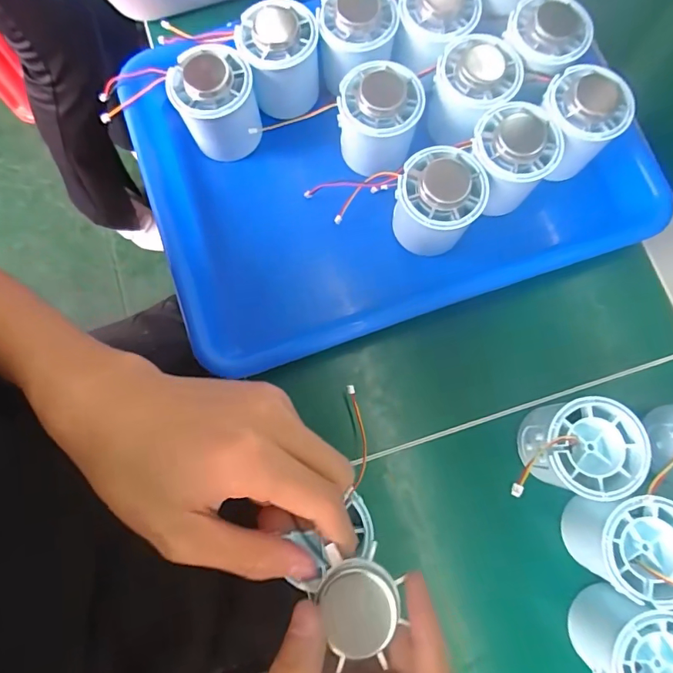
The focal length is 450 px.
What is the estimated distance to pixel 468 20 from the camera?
1.000ft

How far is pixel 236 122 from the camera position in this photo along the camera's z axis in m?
0.298

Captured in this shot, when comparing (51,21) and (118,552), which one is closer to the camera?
(118,552)

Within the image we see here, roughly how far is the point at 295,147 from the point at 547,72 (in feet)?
0.592

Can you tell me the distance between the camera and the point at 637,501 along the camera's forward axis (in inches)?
9.61

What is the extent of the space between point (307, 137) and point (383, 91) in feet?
0.235

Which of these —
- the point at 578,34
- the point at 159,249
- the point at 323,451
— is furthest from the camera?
the point at 159,249

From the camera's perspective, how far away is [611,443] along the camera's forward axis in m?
0.257

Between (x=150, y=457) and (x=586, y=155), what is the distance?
0.342 m

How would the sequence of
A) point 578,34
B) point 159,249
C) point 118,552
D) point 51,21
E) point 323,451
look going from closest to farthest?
point 323,451 → point 118,552 → point 578,34 → point 51,21 → point 159,249

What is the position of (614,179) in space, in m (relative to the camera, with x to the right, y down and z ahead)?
(0.197, -0.112, 0.319)

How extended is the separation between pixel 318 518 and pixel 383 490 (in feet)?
0.429

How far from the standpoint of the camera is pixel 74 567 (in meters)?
0.259

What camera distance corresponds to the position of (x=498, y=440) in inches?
11.81

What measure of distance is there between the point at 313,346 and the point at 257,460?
0.136 m

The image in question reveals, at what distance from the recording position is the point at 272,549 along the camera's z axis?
17.6cm

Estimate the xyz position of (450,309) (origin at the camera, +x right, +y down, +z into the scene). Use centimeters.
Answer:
(8.7, -2.1, 34.0)

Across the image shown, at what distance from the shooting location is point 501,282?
0.959 ft

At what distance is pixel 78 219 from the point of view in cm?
112.0

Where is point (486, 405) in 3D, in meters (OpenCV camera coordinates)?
(0.103, 0.047, 0.309)

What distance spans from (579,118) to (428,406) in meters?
0.210

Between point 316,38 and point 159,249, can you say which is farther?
point 159,249

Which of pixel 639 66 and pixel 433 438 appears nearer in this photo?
pixel 433 438
